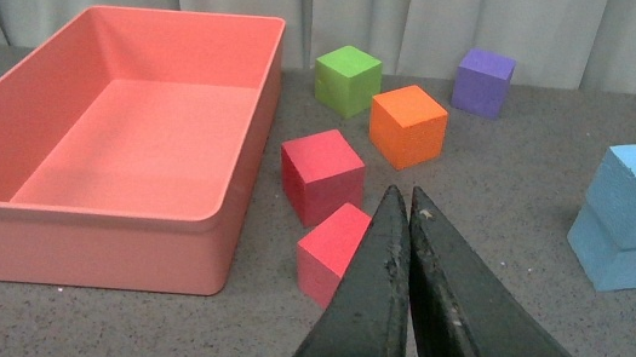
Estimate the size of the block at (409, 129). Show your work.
Physical span ≈ 8.5 cm
Edges: (399, 88), (418, 162)
Apparent span = √((418 − 399)² + (162 − 88)²) = 76 px
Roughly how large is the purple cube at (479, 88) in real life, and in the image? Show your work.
Physical span ≈ 8.5 cm
Edges: (472, 113), (491, 52)
Apparent span = √((491 − 472)² + (113 − 52)²) = 64 px
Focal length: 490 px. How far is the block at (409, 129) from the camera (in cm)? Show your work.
Depth = focal length × physical span / apparent span = 490 × 8.5 / 76 = 54.8 cm
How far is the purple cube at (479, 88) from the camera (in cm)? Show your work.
Depth = focal length × physical span / apparent span = 490 × 8.5 / 64 = 65.1 cm
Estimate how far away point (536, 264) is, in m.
0.439
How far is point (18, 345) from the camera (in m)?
0.347
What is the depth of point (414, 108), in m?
0.523
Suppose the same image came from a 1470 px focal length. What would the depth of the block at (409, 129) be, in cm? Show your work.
Depth = focal length × physical span / apparent span = 1470 × 8.5 / 76 = 164.4 cm
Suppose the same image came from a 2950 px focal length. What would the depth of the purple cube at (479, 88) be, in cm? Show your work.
Depth = focal length × physical span / apparent span = 2950 × 8.5 / 64 = 391.8 cm
